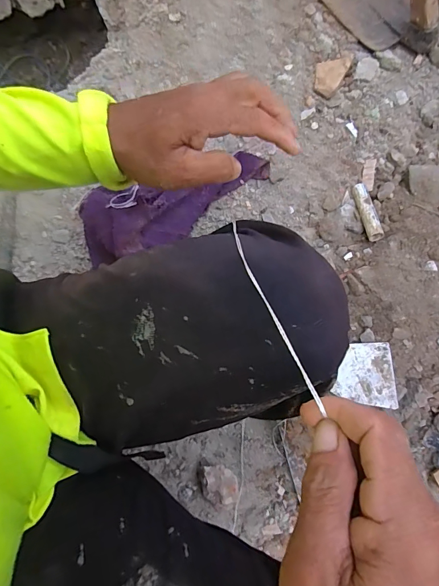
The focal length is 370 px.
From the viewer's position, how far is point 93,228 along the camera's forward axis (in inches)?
24.78

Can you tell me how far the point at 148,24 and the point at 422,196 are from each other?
63.6 centimetres

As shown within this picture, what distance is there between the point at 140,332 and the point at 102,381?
0.056m

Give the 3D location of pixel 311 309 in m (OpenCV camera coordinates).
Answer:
(0.063, 0.011, 0.238)

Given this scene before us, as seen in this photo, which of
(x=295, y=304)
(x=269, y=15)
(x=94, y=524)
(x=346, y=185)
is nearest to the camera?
(x=295, y=304)

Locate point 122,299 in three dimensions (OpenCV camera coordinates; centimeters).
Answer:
(-6.8, 0.5, 28.7)

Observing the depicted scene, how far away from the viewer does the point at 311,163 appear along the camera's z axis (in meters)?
0.664

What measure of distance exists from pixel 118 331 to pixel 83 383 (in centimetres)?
6.0

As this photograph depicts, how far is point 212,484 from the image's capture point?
55.0 centimetres

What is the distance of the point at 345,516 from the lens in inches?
5.94

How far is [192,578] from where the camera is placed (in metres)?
0.257

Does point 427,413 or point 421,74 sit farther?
point 421,74

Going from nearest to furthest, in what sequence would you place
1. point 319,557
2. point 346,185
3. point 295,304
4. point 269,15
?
point 319,557 → point 295,304 → point 346,185 → point 269,15

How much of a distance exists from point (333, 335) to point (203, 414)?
0.394ft

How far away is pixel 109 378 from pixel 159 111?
0.644 feet

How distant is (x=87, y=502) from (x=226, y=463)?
288mm

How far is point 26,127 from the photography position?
0.280 meters

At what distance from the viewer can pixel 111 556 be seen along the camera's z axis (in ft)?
0.927

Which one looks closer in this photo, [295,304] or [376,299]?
[295,304]

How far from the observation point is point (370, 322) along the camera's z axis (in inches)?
22.28

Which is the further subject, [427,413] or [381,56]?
[381,56]

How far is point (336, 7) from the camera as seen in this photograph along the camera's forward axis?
2.260 ft

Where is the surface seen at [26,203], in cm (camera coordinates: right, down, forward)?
(-32.7, -15.6, 70.2)
